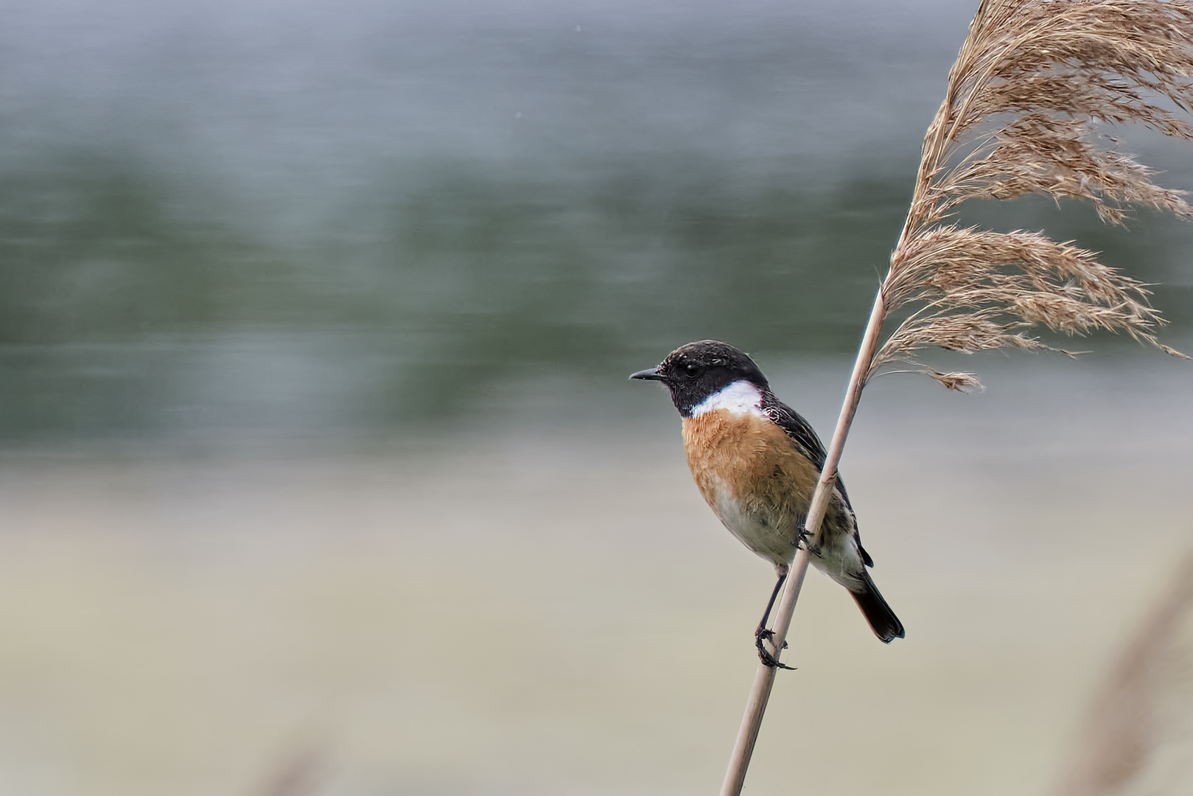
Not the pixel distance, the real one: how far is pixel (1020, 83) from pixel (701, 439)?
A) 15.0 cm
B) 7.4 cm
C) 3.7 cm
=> A
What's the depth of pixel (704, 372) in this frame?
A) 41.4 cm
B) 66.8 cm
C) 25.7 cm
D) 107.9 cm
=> A
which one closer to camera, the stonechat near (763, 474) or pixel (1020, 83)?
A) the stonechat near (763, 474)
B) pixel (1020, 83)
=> B
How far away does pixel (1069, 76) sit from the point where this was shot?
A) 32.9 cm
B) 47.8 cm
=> A
